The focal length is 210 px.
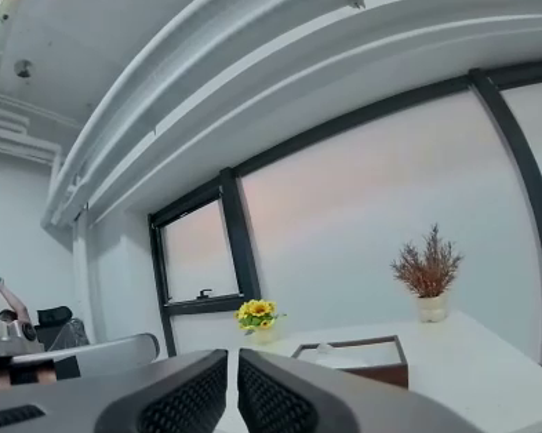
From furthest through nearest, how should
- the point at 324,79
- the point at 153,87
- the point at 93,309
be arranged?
1. the point at 93,309
2. the point at 153,87
3. the point at 324,79

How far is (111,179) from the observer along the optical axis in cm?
147.7

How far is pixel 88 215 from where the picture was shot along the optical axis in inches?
69.18

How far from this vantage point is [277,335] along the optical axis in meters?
0.75

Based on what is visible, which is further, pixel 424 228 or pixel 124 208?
pixel 124 208

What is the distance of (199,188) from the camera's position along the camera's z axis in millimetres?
1555

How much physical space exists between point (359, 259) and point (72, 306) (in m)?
2.75

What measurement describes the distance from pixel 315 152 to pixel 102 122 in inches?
48.95

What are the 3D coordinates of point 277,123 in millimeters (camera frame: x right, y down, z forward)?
(47, -518, 1151)

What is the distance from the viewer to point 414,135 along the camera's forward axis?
106.0 cm

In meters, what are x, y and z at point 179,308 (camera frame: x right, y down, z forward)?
(-0.726, 0.735, 1.468)

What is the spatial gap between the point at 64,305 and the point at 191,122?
2.29 m

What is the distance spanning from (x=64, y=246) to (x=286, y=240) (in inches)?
98.05

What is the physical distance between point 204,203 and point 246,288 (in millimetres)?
720

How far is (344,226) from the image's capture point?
3.761 ft

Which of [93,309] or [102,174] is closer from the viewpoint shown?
[102,174]

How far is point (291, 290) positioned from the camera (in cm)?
120.3

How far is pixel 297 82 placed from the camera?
101.6 centimetres

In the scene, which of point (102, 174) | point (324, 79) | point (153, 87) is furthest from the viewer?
point (102, 174)

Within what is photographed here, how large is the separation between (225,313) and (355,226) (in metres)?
1.00

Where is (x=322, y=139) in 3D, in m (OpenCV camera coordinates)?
(0.315, -0.468, 1.278)

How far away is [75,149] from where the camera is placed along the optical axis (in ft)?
3.28

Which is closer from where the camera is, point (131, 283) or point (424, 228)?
point (424, 228)
